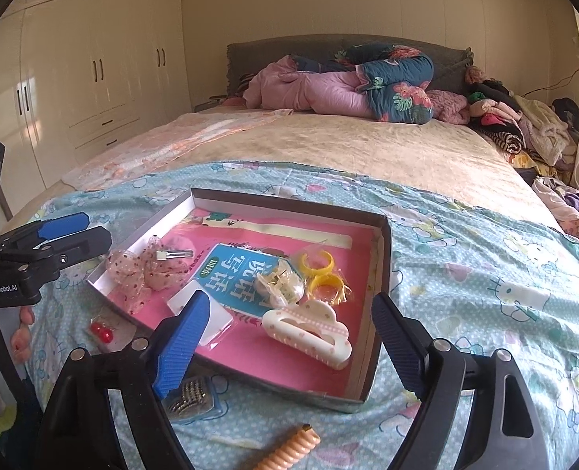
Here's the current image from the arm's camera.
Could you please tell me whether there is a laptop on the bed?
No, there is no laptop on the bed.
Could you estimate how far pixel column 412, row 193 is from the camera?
15.7 inches
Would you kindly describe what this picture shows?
A shallow tray with a pink inside holds several small items on a bed in a bedroom, with black and blue gripper parts in the foreground and piles of fabric and cupboards behind.
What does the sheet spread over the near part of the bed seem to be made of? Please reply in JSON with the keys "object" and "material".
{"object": "sheet", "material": "fabric"}
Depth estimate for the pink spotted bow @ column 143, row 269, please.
9.3 inches
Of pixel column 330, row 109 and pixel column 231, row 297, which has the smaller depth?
Pixel column 231, row 297
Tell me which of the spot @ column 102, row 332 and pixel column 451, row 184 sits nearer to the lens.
The spot @ column 102, row 332
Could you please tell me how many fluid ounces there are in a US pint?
There are 16 US fluid ounces in a US pint.
